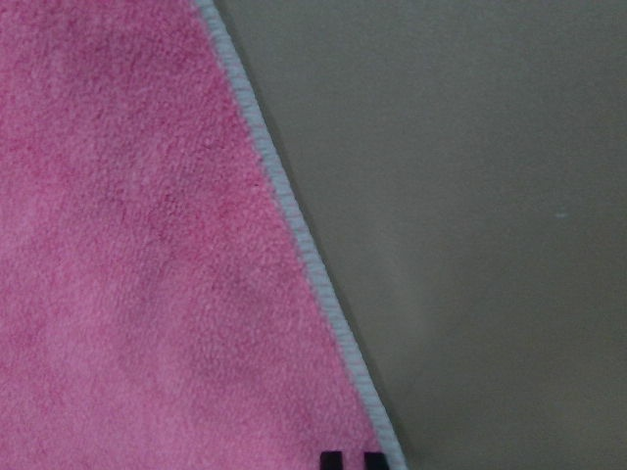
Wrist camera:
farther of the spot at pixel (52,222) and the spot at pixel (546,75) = spot at pixel (52,222)
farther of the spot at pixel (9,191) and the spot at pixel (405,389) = spot at pixel (9,191)
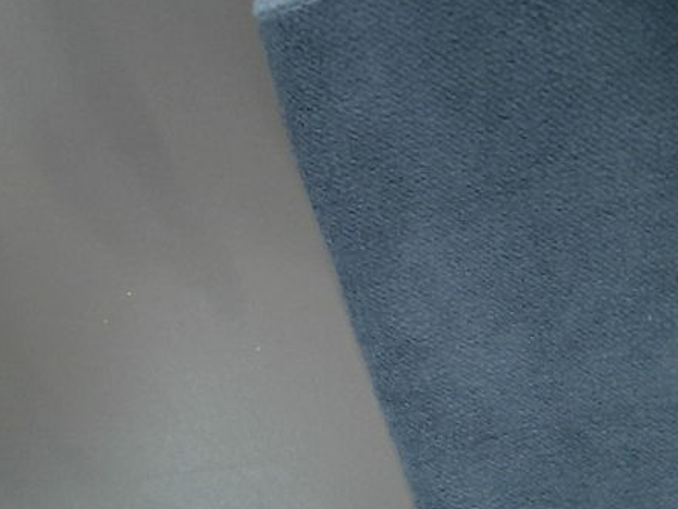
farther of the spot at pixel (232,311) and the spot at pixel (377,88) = spot at pixel (232,311)
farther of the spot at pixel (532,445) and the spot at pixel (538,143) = spot at pixel (532,445)
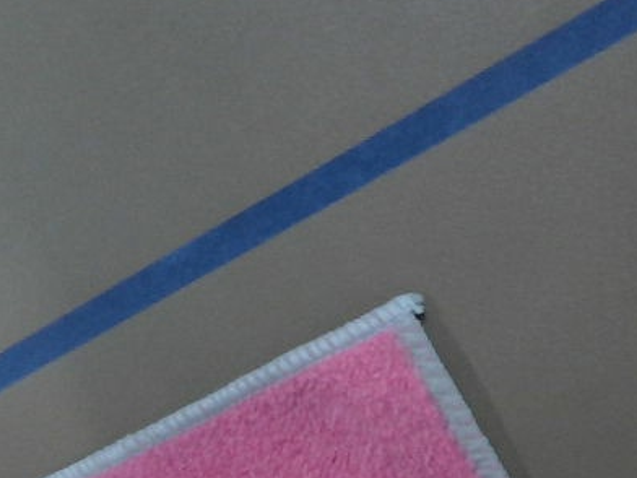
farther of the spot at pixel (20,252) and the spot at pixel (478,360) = spot at pixel (20,252)
